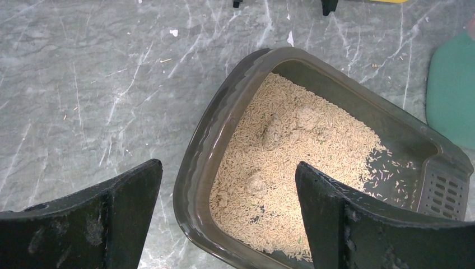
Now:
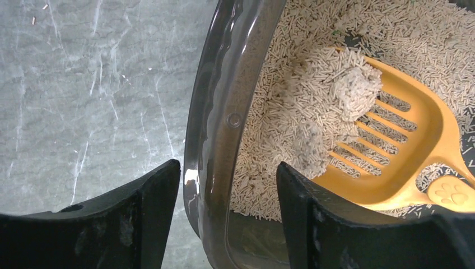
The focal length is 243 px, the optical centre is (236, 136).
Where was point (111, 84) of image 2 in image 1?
[116, 157]
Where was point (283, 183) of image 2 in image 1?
on the gripper
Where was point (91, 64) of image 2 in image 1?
[103, 143]
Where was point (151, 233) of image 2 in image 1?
on the gripper
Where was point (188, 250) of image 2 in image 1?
out of view
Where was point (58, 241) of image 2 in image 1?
on the gripper
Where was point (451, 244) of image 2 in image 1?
on the gripper
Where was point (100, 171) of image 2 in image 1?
hidden
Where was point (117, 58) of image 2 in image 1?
[123, 138]
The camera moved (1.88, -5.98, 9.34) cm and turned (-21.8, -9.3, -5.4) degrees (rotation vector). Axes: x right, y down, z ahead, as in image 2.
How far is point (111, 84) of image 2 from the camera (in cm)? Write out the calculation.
In image 1: (116, 157)
Lens distortion: small
Corrected for the turn = (116, 157) rotated by (21.8, 9.3, 5.4) degrees = (161, 54)
Disparity in x = 161 − 111 = 50 px
Pixels from centre = 161 − 236 = -75 px
Depth = (focal length × move right − pixels from centre × move ahead) / disparity = (243 × 1.88 − (-75) × 9.34) / 50 = (456.84 − (-700.5)) / 50 = 1157.34 / 50 = 23.1 cm
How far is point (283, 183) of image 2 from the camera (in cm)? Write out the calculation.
In image 1: it moves with the camera, so can't triangulate
Depth ≈ 12.7 cm
